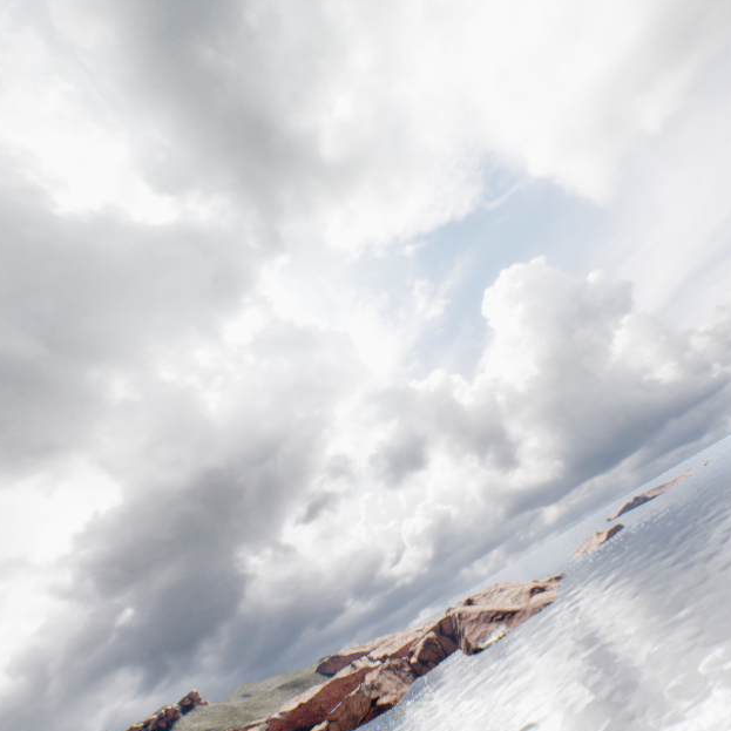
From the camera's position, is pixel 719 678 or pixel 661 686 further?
pixel 661 686

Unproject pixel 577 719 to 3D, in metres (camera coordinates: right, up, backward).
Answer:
(23.93, -39.81, -42.15)

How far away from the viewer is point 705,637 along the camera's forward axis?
42500 millimetres

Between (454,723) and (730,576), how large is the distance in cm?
4904

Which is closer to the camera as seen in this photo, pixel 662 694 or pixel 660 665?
pixel 662 694

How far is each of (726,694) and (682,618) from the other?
2252 centimetres

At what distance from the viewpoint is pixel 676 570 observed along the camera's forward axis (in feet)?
231

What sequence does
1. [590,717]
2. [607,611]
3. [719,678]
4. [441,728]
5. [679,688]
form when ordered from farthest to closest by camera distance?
[607,611], [441,728], [590,717], [679,688], [719,678]

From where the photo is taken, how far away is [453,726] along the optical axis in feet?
205

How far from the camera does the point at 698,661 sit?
39.0m

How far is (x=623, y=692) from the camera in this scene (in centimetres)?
4181

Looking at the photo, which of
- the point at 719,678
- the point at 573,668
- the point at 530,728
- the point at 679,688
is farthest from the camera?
the point at 573,668

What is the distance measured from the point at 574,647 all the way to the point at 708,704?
123 ft

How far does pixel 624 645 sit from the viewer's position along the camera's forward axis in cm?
5291

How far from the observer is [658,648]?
153 ft

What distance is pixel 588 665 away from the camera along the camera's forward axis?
53.7m

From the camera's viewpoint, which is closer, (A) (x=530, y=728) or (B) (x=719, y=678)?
(B) (x=719, y=678)

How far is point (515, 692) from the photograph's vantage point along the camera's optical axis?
198ft

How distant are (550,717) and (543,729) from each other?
2.34m

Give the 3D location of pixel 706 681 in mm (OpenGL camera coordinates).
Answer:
(32228, -29735, -35213)

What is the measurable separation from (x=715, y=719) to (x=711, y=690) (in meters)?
4.51

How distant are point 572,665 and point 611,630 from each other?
9921mm

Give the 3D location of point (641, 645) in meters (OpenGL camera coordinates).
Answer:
(36.82, -37.36, -49.86)
